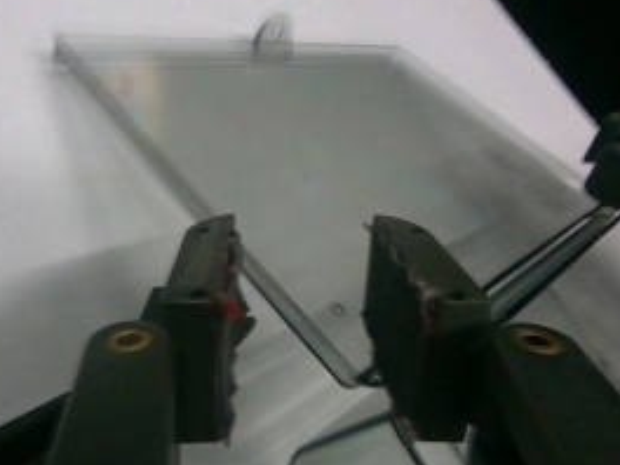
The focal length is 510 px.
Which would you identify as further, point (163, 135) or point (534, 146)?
point (534, 146)

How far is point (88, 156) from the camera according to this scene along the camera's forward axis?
13.4 centimetres

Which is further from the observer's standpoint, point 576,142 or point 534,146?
point 576,142

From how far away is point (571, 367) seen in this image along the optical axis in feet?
0.217

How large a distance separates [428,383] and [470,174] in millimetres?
203

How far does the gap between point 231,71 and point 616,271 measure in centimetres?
24.5

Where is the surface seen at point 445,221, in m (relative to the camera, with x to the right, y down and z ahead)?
(0.057, -0.004, 0.224)

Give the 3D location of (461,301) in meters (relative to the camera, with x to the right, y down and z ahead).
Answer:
(0.021, 0.010, 0.073)

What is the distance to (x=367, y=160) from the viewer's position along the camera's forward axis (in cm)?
21.4

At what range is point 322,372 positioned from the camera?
14.3 cm

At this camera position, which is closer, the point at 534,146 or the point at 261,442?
the point at 261,442

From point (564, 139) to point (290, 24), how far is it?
0.234m

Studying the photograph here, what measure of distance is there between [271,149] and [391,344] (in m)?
0.110

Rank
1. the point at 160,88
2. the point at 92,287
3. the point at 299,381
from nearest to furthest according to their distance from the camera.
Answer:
the point at 92,287
the point at 299,381
the point at 160,88

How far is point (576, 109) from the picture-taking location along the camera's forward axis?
1.414ft

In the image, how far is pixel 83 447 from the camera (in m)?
0.048

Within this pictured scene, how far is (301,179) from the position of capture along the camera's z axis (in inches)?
7.20

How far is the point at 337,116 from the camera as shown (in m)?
0.218

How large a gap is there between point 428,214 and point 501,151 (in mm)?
105

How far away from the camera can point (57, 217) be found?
0.393ft

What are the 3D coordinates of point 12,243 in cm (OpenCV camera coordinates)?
(-6.8, 0.2, 11.0)

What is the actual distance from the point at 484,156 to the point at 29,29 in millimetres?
224

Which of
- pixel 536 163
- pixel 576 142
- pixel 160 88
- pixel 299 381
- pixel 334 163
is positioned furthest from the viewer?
pixel 576 142
